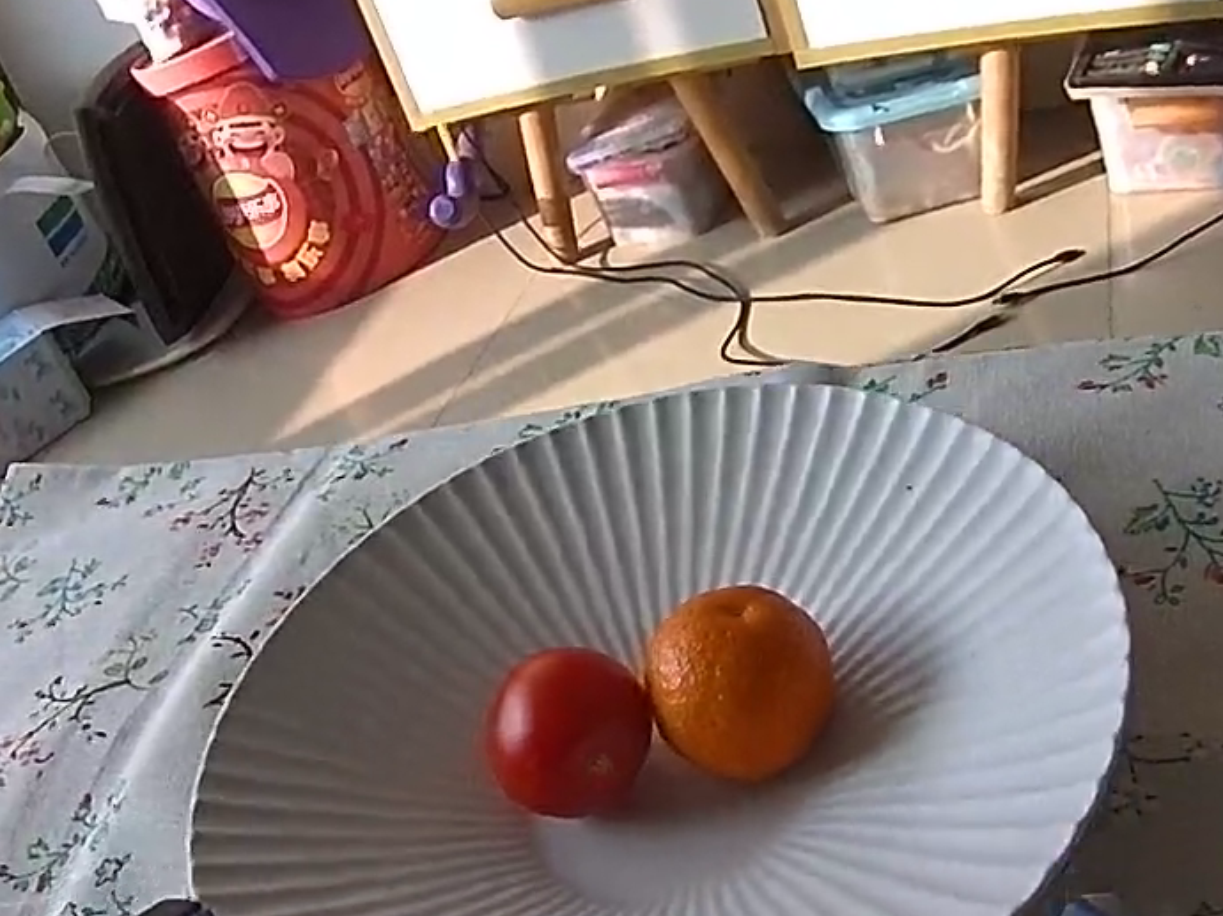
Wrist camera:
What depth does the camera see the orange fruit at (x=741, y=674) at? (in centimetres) Approximately 27 centimetres.
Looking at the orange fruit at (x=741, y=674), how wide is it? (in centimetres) About 4 centimetres, judging by the image.
